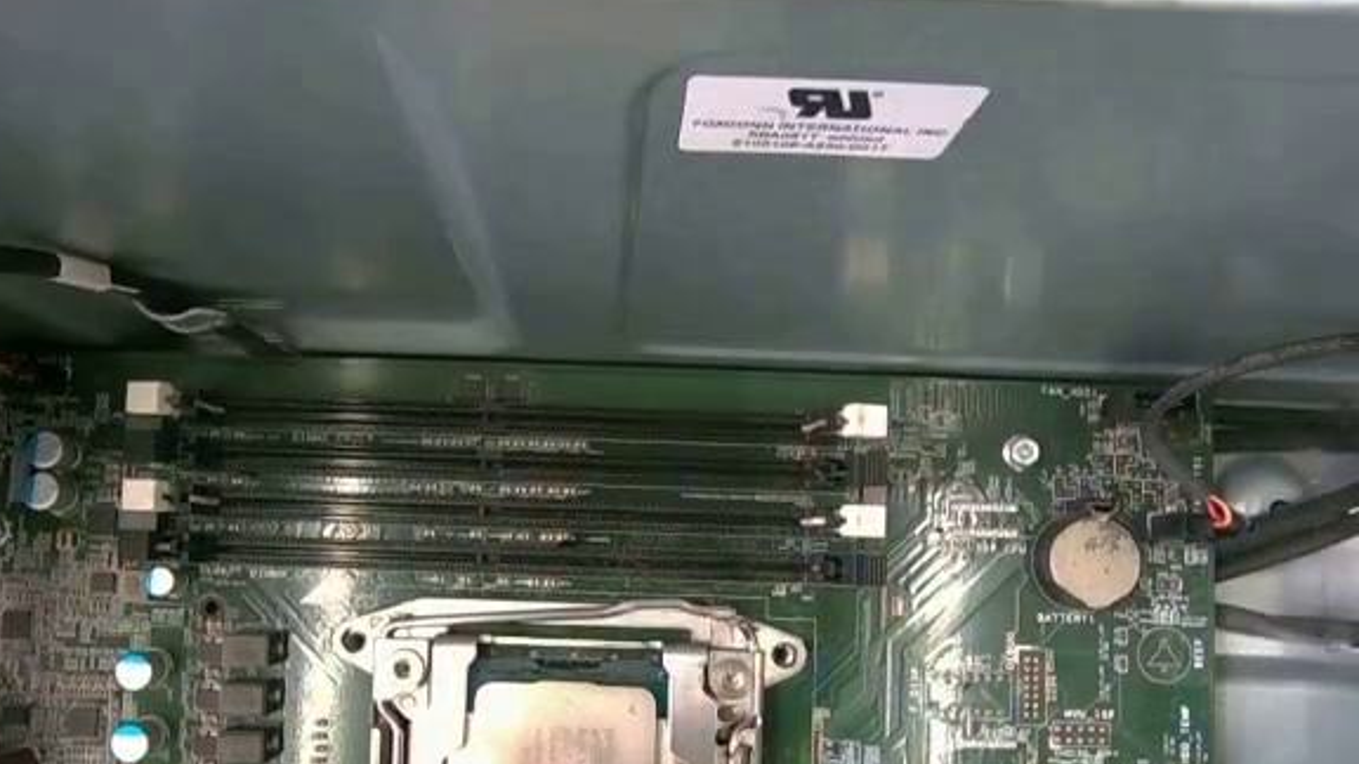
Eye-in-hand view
For a 40 mm opening, is the round coin battery narrow enough? (Y/N)

Y

Can you estimate how far the round coin battery near (1081, 560) is from the cpu cover near (734, 741)?

84 mm

i need the depth for the cpu cover

198 mm

